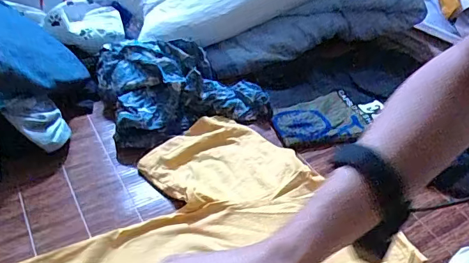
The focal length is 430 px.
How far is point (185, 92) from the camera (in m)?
0.662
